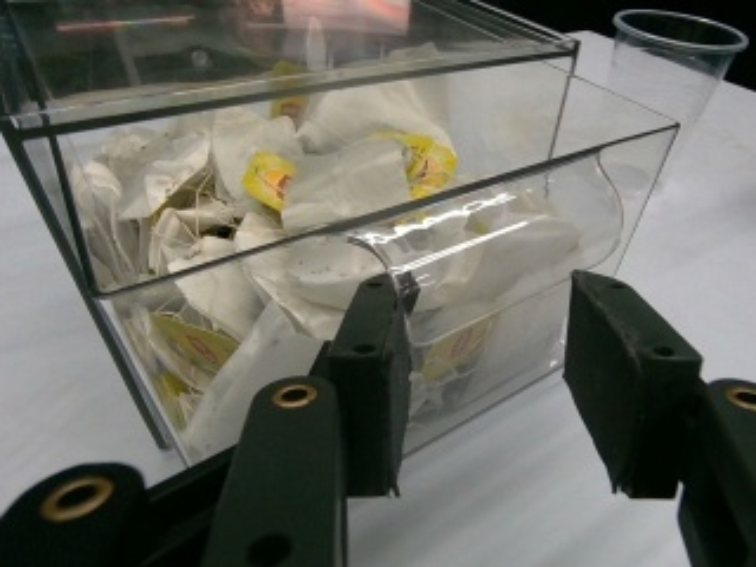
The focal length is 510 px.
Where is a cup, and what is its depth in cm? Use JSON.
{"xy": [676, 48], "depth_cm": 26.1}
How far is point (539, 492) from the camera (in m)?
0.17
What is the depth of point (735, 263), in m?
0.28
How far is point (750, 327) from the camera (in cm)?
23.9
